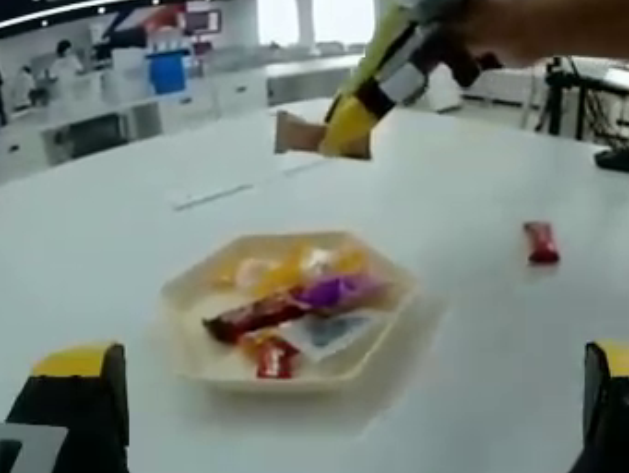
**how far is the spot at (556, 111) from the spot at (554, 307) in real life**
32.1 in

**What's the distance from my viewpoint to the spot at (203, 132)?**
41.8 in

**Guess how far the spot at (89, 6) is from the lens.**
197.0 in

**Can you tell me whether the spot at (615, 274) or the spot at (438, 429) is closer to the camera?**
The spot at (438, 429)

